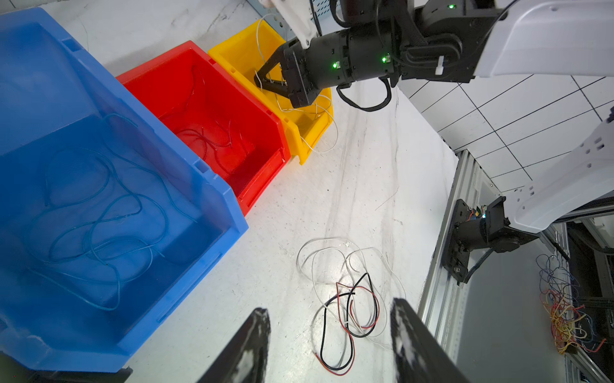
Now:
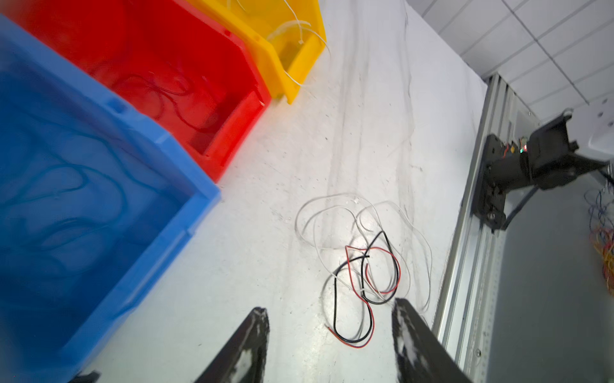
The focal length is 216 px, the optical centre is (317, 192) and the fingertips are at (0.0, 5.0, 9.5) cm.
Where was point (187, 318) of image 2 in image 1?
[201, 331]
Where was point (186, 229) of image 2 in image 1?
[220, 254]
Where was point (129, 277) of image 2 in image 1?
[176, 289]
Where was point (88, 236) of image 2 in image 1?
[136, 251]
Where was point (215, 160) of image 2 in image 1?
[245, 201]
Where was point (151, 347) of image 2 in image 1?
[169, 354]
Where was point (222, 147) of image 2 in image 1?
[250, 191]
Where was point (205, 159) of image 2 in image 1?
[240, 200]
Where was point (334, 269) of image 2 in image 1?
[325, 301]
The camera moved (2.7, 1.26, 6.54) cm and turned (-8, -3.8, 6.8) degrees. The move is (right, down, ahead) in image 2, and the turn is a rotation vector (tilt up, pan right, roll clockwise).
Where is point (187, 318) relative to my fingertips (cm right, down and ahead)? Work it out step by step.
Match in image 1: (201, 331)
Lens distortion: small
With the camera's turn undone = (201, 331) rotated by (8, 3.8, -6.8) degrees = (240, 299)
Shift in x = 240 - 187 = 53 px
Pixels from centre = 240 - 317 = -77 px
Depth = (focal length · move right - pixels from centre · move ahead) / shift = (216 · 2.7 - (-77) · 6.54) / 53 = (583.2 - (-503.58)) / 53 = 1086.78 / 53 = 20.5 cm
Right of the camera ≈ -12.4 cm
Down from the camera ≈ 11.2 cm
From the fingertips = (right, down, depth) - fingertips = (-12.4, 11.2, 20.5) - (0.0, 5.0, 9.5) = (-12.4, 6.2, 11.0) cm
Would closing now pinch that exact spot? no
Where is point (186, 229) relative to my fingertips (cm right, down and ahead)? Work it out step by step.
Match in image 1: (220, 254)
Lens distortion: small
With the camera's turn undone = (220, 254) rotated by (8, 3.8, -6.8) degrees = (245, 231)
Shift in x = 245 - 186 = 59 px
Pixels from centre = 245 - 317 = -72 px
Depth = (focal length · move right - pixels from centre · move ahead) / shift = (216 · 2.7 - (-72) · 6.54) / 59 = (583.2 - (-470.88)) / 59 = 1054.08 / 59 = 17.9 cm
Right of the camera ≈ -10.9 cm
Down from the camera ≈ 2.8 cm
From the fingertips = (right, down, depth) - fingertips = (-10.9, 2.8, 17.9) - (0.0, 5.0, 9.5) = (-10.9, -2.2, 8.4) cm
Would closing now pinch that exact spot? no
